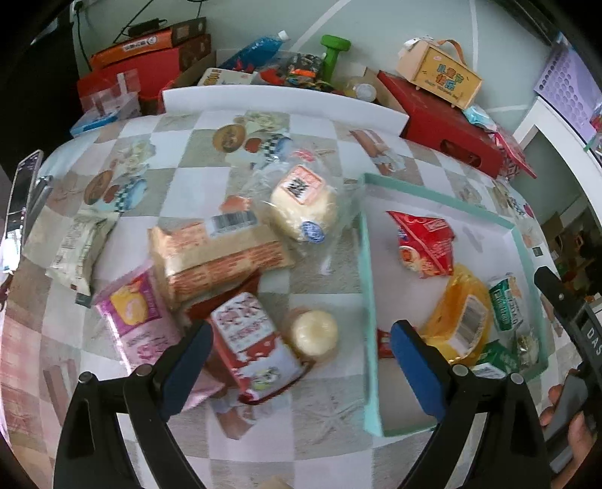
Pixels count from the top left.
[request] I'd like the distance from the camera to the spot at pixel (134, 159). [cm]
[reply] 20.7 centimeters.
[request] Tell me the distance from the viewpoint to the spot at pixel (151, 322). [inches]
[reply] 4.6 inches.
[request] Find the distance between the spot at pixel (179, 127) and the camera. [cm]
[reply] 23.4 centimeters.
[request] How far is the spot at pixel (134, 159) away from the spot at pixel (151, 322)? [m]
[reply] 0.213 meters.
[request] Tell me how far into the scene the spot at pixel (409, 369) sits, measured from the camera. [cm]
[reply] 8.3 centimeters.
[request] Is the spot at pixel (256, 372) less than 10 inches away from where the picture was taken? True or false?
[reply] True.
